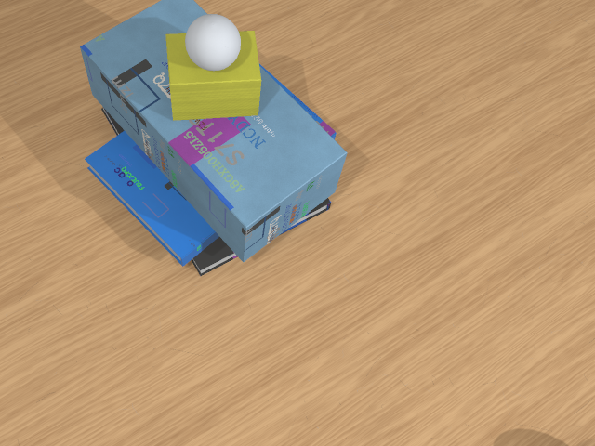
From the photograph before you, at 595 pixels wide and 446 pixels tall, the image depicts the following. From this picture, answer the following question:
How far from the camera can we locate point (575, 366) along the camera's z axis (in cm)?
67.0

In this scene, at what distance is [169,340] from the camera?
642 millimetres

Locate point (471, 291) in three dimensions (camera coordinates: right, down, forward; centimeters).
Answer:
(16.6, 6.5, 69.2)

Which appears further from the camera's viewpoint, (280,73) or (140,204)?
(280,73)

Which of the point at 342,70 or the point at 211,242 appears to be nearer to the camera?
the point at 211,242

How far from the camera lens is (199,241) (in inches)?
25.56

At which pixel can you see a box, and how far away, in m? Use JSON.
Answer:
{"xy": [214, 86], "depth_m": 0.578}

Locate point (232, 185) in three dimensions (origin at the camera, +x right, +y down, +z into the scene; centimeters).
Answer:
(-5.3, -3.1, 59.3)

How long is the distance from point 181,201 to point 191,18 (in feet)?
0.55

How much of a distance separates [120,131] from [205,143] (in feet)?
0.47

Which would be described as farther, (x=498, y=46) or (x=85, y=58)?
(x=498, y=46)

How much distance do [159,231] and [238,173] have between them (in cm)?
10.3

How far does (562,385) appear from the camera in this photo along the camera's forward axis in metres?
0.66

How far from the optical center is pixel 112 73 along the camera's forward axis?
2.060 ft

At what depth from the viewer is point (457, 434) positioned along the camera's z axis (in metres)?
0.63

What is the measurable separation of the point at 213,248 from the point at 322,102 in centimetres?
20.8

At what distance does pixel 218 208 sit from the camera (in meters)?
0.60

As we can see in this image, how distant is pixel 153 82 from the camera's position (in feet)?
2.06
